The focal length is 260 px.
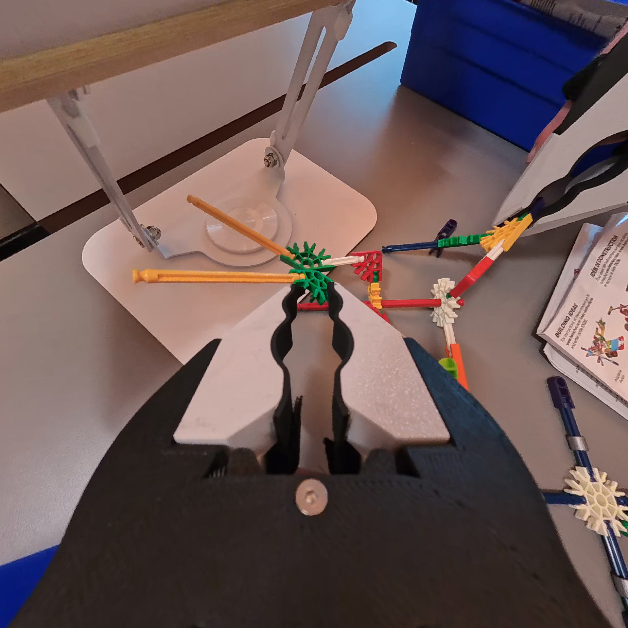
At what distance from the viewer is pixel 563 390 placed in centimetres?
20.4

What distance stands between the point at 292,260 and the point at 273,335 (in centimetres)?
8.5

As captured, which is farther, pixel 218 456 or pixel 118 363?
pixel 118 363

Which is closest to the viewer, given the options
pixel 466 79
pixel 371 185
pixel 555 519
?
pixel 555 519

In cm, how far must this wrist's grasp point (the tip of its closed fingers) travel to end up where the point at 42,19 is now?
12.1

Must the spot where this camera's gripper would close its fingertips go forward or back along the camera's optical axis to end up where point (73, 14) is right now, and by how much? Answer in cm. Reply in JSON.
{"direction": "back", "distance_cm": 9.2}

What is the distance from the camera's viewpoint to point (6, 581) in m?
0.10

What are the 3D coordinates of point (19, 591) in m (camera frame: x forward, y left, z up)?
(0.104, 0.116, -0.109)

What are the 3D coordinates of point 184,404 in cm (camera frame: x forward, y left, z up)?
(7.1, 3.5, -2.4)

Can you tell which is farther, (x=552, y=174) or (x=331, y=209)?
(x=331, y=209)

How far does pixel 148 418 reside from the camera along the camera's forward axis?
6.8 centimetres

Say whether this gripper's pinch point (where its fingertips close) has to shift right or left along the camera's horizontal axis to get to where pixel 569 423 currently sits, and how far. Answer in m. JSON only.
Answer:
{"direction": "right", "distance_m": 0.186}

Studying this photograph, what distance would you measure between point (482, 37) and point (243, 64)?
0.28 m

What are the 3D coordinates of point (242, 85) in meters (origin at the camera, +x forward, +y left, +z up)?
(0.332, 0.090, 0.288)

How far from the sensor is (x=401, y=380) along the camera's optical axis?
0.08m

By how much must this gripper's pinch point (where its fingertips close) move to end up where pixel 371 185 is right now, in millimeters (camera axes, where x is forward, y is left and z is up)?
(129, -61, 121)

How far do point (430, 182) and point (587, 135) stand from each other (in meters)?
0.14

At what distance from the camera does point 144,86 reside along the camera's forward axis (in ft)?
1.02

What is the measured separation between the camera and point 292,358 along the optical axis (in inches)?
7.81

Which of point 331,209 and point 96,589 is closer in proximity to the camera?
point 96,589

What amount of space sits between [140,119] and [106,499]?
1.228 ft

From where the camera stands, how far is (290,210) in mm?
252

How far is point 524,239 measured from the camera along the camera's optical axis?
269 millimetres

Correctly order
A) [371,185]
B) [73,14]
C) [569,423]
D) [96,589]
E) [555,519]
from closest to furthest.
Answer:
[96,589] → [73,14] → [555,519] → [569,423] → [371,185]

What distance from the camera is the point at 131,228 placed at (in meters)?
0.18

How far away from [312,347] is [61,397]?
0.557ft

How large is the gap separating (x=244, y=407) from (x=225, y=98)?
386 mm
